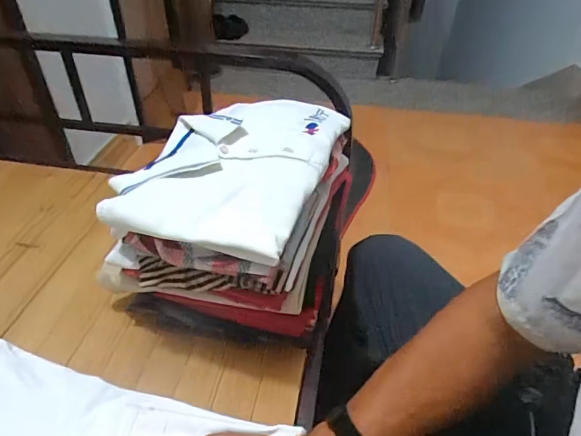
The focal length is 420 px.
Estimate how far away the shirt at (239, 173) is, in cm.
52.3
